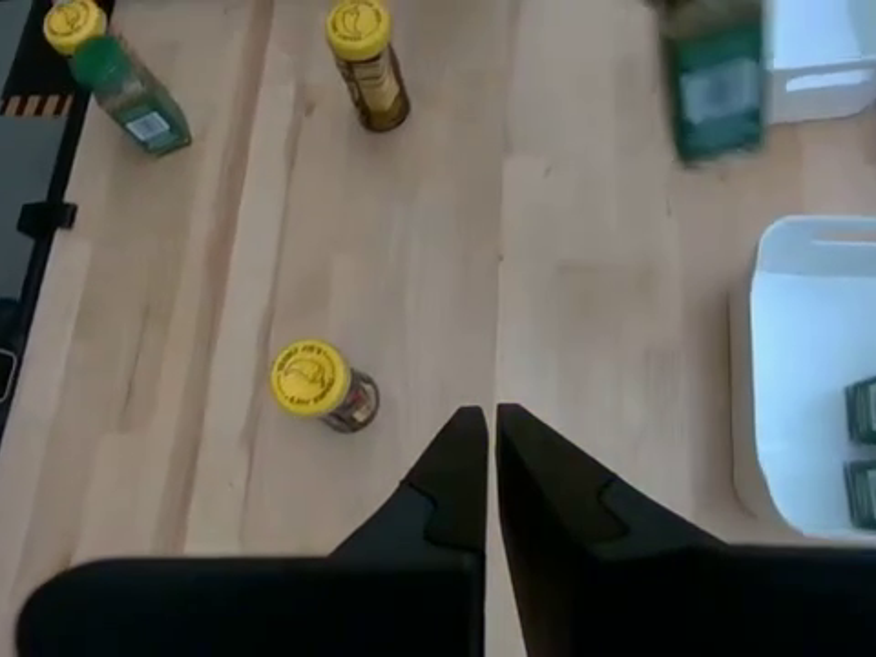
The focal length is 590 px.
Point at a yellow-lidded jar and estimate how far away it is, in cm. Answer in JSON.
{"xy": [364, 57], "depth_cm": 44.1}
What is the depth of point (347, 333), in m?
0.485
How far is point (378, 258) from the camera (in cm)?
49.9
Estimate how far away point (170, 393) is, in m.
0.493
